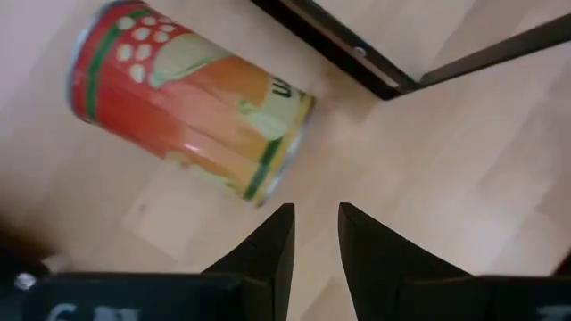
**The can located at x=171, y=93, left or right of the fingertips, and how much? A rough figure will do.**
Just about 6 centimeters left.

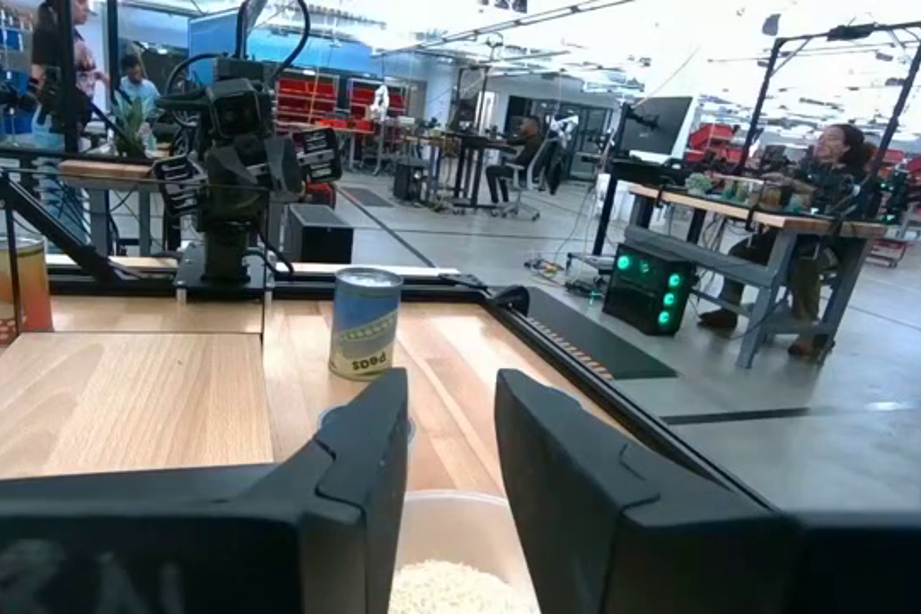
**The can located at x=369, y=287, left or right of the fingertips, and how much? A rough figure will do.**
Just about 4 centimeters left.

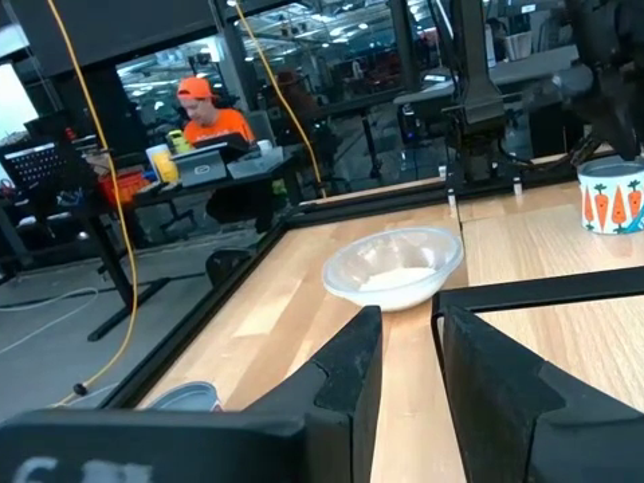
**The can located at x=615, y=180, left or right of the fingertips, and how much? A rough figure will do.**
Just about 21 centimeters right.

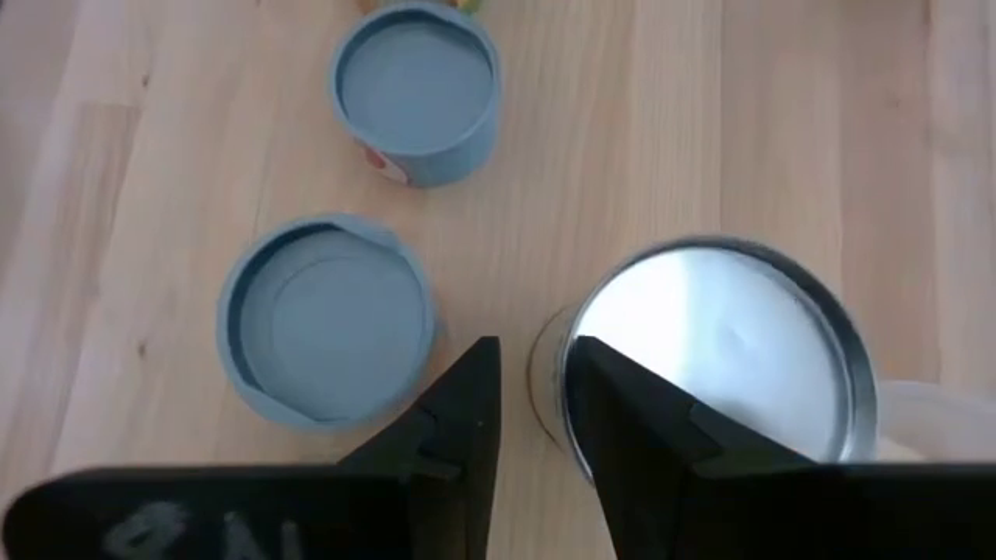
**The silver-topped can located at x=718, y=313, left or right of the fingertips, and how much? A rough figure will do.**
Just about 4 centimeters right.

